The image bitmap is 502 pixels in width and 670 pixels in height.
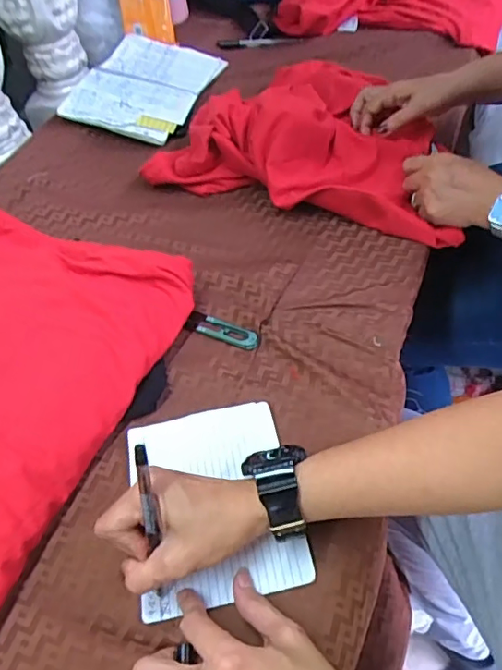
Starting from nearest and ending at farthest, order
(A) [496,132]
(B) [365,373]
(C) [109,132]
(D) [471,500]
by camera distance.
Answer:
(D) [471,500] → (B) [365,373] → (C) [109,132] → (A) [496,132]

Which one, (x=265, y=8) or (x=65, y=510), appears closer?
(x=65, y=510)

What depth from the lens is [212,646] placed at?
321 mm

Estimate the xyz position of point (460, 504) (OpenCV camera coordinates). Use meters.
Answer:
(0.141, 0.114, 0.349)

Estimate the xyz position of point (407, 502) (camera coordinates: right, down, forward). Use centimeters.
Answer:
(10.7, 11.4, 35.6)

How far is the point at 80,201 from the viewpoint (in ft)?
2.41

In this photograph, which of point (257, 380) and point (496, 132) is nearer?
point (257, 380)

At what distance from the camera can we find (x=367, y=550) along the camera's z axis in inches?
16.41

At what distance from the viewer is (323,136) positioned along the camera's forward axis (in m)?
0.66

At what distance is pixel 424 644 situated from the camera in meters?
0.88

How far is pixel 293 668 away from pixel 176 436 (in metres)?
0.21

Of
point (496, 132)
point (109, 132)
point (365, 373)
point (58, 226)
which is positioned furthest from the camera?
point (496, 132)

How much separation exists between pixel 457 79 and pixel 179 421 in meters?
0.55

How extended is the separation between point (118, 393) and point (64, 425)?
0.178ft

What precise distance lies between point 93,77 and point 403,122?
0.51 metres

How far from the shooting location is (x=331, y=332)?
0.54 meters

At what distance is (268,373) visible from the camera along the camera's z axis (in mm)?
519

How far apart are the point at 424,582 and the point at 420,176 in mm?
557

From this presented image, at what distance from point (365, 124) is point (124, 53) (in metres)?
0.48

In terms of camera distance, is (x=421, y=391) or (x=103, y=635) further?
(x=421, y=391)

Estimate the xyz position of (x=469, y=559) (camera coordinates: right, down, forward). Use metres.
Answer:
(0.216, 0.222, 0.514)

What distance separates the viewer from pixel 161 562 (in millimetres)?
355

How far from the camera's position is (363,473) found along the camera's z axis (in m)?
0.36
